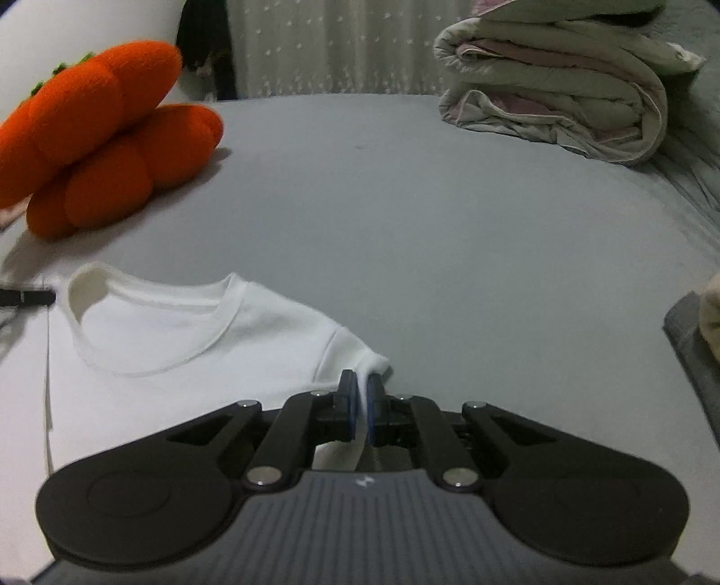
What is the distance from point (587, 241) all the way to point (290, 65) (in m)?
1.890

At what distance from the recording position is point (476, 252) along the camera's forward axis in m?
0.236

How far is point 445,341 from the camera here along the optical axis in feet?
0.570

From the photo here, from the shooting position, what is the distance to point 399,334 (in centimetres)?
17.9

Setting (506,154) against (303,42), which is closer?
(506,154)

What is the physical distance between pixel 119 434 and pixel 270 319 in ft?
0.321

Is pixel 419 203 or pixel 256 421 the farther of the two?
pixel 419 203

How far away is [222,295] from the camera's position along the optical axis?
176 mm

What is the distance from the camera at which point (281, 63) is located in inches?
59.46

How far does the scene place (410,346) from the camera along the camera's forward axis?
172 millimetres

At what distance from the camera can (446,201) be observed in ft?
0.988

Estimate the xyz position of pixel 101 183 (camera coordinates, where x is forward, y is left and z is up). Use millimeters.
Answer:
(256, 281, 123)

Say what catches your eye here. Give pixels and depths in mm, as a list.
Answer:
- grey bed (405, 234): 257 mm
- white T-shirt (189, 342): 157 mm
- rolled bedding (563, 99): 460 mm

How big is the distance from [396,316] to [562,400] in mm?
103

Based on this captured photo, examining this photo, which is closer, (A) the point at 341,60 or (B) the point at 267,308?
(B) the point at 267,308

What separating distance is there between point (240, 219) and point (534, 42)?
1.894ft

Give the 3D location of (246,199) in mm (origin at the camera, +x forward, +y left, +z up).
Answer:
(325, 125, 105)

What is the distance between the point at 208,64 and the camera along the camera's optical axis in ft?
5.228
